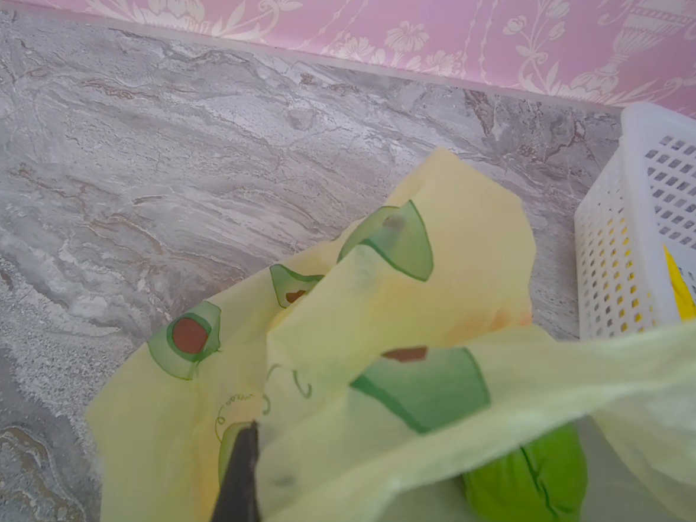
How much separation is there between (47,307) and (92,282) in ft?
0.106

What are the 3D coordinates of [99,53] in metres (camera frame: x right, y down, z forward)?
(-0.254, -0.200, 0.351)

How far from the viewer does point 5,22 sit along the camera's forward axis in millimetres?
327

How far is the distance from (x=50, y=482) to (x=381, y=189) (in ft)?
1.081

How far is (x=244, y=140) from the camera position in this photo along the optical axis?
36.6cm

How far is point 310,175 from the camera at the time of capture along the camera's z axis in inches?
14.74

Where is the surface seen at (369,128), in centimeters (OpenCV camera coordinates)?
(2.1, -13.4, 43.3)

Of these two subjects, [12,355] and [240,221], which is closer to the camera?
[12,355]

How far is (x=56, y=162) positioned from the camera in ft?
0.932

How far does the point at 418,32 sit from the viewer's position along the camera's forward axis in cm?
48.9

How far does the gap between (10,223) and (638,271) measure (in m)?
0.440

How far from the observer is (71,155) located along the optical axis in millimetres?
292

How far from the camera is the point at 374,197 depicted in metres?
0.389

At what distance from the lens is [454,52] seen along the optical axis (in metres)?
0.522

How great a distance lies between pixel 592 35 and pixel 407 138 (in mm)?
281

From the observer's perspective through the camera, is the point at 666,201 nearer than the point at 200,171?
No

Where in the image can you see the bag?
(404, 363)

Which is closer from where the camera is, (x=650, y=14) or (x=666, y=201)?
(x=666, y=201)
